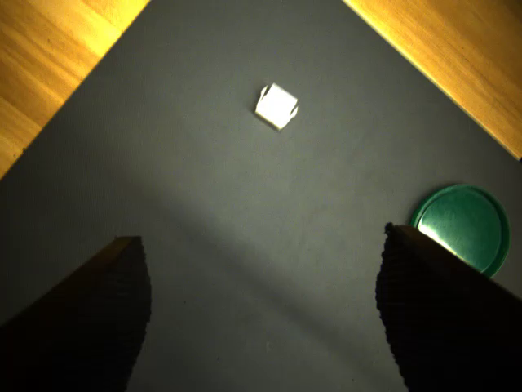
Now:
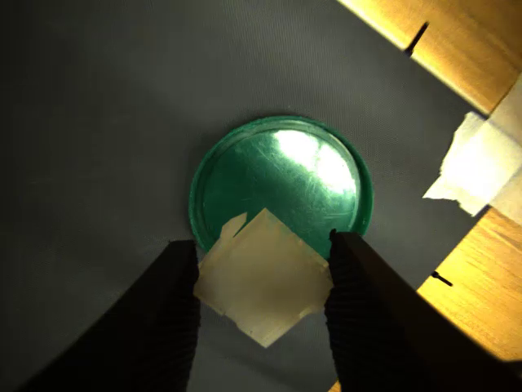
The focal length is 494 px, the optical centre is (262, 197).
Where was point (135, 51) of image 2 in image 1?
[431, 148]
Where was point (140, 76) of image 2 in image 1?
[432, 162]
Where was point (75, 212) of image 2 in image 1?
[385, 240]
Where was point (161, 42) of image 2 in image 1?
[445, 144]
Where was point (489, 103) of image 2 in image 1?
out of view
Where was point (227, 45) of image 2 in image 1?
[479, 150]
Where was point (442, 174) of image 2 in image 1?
out of view
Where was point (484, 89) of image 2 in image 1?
out of view
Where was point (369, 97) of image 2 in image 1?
out of view
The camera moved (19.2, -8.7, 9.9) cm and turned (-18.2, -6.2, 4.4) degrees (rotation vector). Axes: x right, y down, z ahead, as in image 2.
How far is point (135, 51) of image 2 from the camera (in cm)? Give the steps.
In image 1: (431, 148)
Lens distortion: small
With the camera's turn undone = (431, 148) rotated by (18.2, 6.2, -4.4) degrees = (502, -46)
Disparity in x = 502 - 135 = 367 px
Pixels from centre = 502 - 262 = 240 px
Depth = (focal length · move right - pixels from centre · move ahead) / disparity = (494 · 19.2 - 240 · 9.9) / 367 = (9484.8 - 2376) / 367 = 7108.8 / 367 = 19.4 cm
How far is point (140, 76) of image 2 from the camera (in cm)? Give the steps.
In image 1: (432, 162)
Lens distortion: small
With the camera's turn undone = (432, 162) rotated by (18.2, 6.2, -4.4) degrees = (502, -29)
Disparity in x = 502 - 140 = 362 px
Pixels from centre = 502 - 262 = 240 px
Depth = (focal length · move right - pixels from centre · move ahead) / disparity = (494 · 19.2 - 240 · 9.9) / 362 = (9484.8 - 2376) / 362 = 7108.8 / 362 = 19.6 cm
